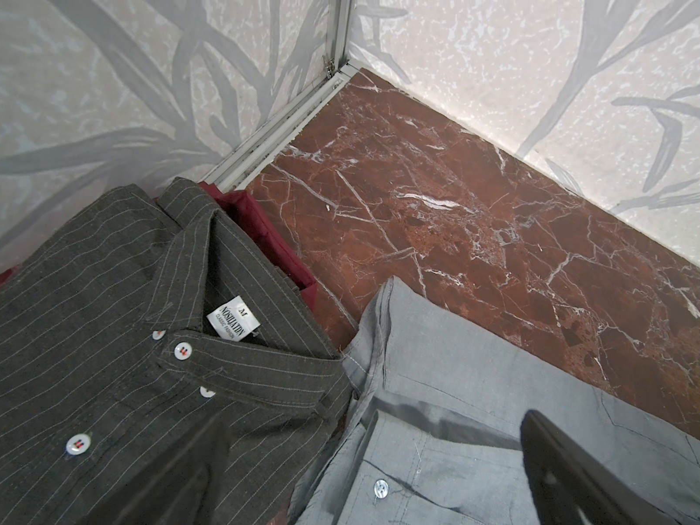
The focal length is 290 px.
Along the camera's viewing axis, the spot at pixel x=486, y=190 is 0.46 meters out.
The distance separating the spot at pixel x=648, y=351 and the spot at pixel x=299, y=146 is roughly 0.56 meters.
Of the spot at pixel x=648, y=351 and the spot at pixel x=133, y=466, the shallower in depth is the spot at pixel x=133, y=466.
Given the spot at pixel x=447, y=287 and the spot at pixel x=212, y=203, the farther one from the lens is the spot at pixel x=447, y=287.
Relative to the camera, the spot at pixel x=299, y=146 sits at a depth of 0.43 meters.
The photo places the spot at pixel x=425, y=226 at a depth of 0.41 meters.
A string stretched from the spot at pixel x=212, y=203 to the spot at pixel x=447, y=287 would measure 0.28 meters.
